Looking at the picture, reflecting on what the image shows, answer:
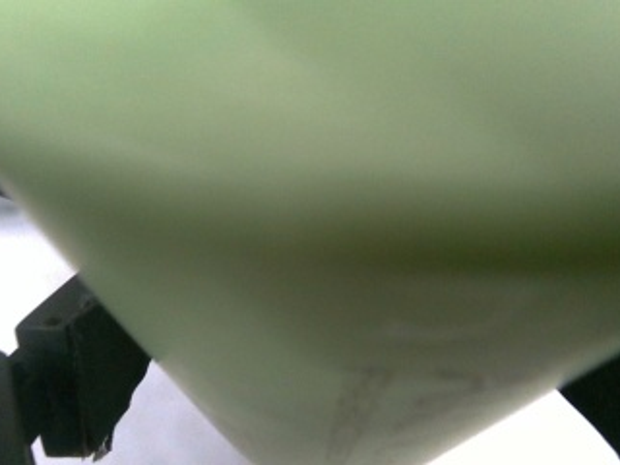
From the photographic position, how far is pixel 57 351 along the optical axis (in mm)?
65

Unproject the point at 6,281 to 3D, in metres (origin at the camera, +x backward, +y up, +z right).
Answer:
(-0.218, -0.026, -0.161)

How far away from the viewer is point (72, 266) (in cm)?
22.4

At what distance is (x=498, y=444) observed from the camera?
17.4cm

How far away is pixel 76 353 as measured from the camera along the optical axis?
0.066m

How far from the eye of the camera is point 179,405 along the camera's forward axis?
0.183 metres

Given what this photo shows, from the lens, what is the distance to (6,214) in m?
0.245

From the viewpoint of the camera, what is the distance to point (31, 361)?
0.066 meters

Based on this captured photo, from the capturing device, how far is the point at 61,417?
69 millimetres

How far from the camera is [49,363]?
66 millimetres
